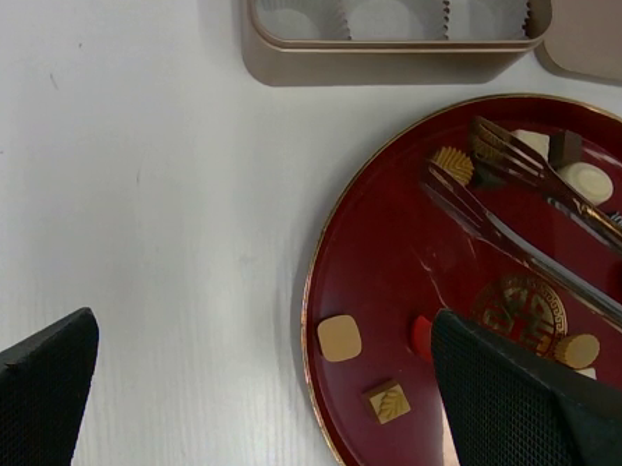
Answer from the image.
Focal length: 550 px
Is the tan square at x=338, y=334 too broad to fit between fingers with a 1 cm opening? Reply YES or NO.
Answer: YES
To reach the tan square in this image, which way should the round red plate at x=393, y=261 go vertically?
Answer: down
